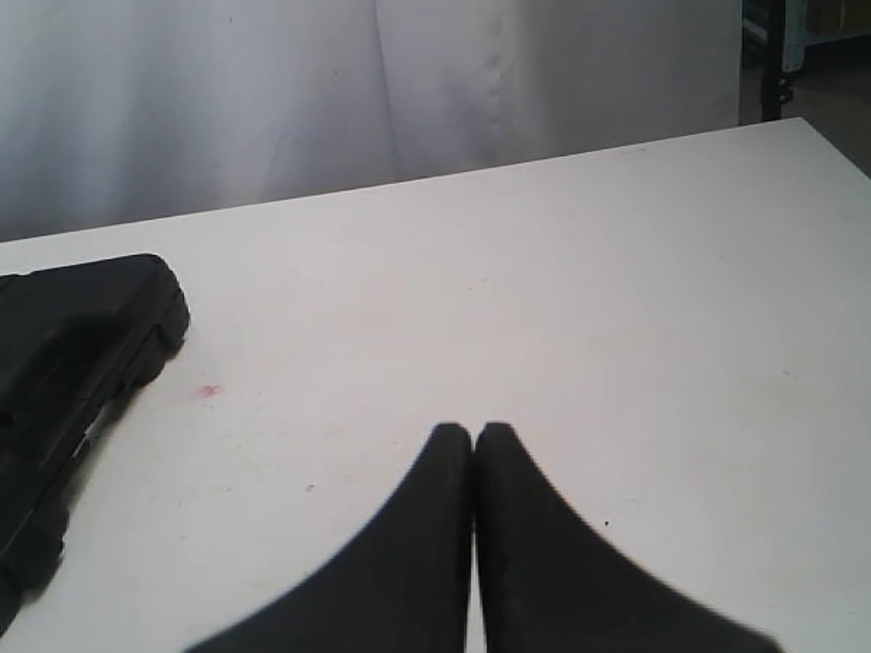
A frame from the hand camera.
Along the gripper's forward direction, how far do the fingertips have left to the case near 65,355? Around 31.0 centimetres.
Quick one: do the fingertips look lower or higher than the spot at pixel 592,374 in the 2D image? Lower.
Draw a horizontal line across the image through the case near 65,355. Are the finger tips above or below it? Below.
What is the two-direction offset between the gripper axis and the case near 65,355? Left 24.3 centimetres and down 10.4 centimetres.
